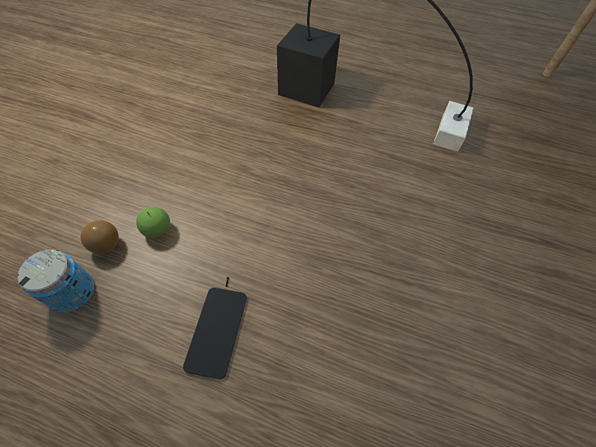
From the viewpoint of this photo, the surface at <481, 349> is 64.0 centimetres away.
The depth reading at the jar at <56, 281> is 58.6 centimetres.
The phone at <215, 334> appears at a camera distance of 63.6 centimetres.
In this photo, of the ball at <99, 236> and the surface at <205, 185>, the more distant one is the surface at <205, 185>.
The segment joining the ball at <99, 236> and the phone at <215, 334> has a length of 29.4 centimetres.
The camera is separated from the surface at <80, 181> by 82.9 centimetres.
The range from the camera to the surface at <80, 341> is 63.2 centimetres.
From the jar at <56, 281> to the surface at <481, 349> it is 74.2 centimetres.
